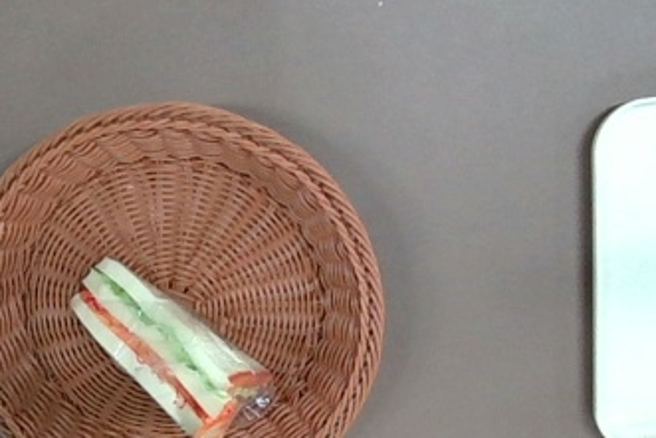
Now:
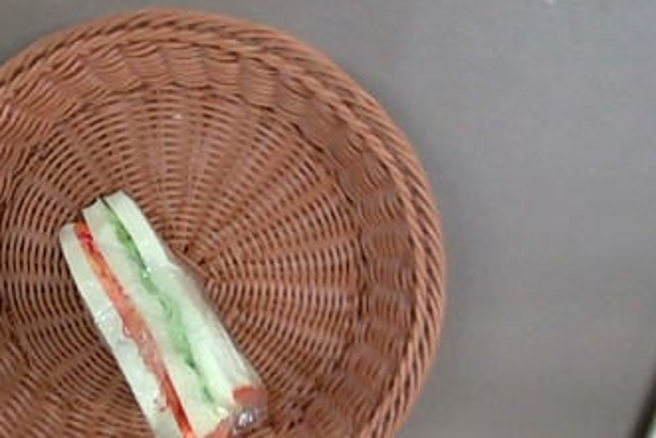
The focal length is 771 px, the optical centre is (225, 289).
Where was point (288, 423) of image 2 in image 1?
[297, 394]
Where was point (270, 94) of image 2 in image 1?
[192, 147]
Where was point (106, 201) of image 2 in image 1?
[97, 268]
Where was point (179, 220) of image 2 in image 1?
[158, 264]
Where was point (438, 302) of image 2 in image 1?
[371, 260]
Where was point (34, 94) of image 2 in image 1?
[18, 207]
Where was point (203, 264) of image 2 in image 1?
[187, 292]
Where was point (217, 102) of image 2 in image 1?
[155, 166]
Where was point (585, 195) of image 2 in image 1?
[466, 139]
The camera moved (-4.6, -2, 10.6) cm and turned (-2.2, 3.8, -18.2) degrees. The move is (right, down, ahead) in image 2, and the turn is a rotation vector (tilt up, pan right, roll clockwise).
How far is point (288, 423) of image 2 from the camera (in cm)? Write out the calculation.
Match in image 1: (297, 394)
Lens distortion: small
Corrected for the turn = (297, 394) rotated by (2.2, -3.8, 18.2) degrees = (215, 373)
Shift in x = 215 - 288 = -73 px
Pixels from centre = 215 - 225 = -10 px
Depth = (focal length · move right - pixels from centre · move ahead) / shift = (771 · (-4.6) - (-10) · 10.6) / (-73) = (-3546.6 - (-106)) / (-73) = -3440.6 / (-73) = 47.1 cm
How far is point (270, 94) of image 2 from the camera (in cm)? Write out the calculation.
Match in image 1: (192, 147)
Lens distortion: small
Corrected for the turn = (192, 147) rotated by (2.2, -3.8, 18.2) degrees = (192, 105)
Shift in x = 192 - 270 = -78 px
Pixels from centre = 192 - 225 = -33 px
Depth = (focal length · move right - pixels from centre · move ahead) / shift = (771 · (-4.6) - (-33) · 10.6) / (-78) = (-3546.6 - (-349.8)) / (-78) = -3196.8 / (-78) = 41.0 cm
